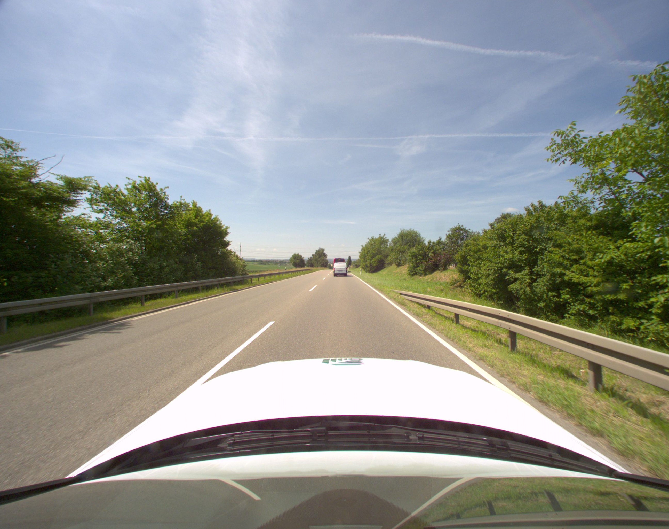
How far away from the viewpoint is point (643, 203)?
18.7 ft

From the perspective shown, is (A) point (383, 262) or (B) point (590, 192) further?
(A) point (383, 262)

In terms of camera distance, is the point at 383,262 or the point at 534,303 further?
the point at 383,262

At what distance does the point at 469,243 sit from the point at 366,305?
6.88m

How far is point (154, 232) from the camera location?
46.9ft

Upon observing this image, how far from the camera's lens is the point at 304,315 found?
25.0ft

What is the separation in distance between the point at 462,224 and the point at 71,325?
51720 millimetres

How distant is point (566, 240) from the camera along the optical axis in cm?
723

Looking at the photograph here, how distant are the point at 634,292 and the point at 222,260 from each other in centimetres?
2343

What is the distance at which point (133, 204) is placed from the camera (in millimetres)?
13599

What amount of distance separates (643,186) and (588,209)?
3209mm

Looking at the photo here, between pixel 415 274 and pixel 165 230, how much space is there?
20524 millimetres

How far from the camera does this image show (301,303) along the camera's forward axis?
385 inches

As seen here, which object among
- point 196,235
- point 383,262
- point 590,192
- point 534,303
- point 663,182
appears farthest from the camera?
point 383,262

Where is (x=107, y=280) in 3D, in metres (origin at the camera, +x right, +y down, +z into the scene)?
(-9.65, 0.73, 10.41)

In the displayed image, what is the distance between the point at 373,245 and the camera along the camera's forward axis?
54.3 metres

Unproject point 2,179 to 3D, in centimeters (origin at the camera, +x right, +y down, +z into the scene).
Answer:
(-959, -236, 714)

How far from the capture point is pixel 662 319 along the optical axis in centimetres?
559

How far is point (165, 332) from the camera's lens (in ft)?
19.0

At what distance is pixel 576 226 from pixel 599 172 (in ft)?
6.20

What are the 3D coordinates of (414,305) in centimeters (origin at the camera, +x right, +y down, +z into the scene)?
(260, 145, 864)

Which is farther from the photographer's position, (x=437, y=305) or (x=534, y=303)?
(x=534, y=303)

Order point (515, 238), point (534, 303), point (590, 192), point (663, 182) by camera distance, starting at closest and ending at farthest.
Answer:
point (663, 182), point (590, 192), point (534, 303), point (515, 238)
